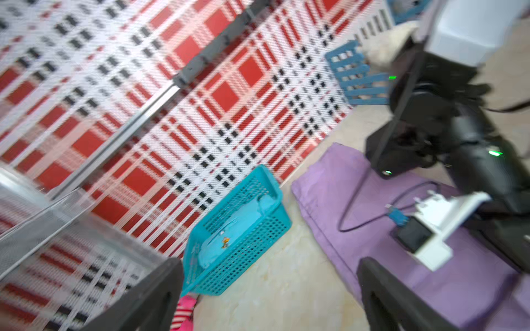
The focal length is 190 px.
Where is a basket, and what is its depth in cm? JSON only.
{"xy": [208, 280], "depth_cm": 46.1}
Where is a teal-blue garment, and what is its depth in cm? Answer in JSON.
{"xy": [241, 219], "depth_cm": 52.0}
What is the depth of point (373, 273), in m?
0.08
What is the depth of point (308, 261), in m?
0.40
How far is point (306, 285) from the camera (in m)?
0.37
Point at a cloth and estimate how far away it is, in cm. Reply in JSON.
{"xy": [461, 290], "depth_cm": 23.0}
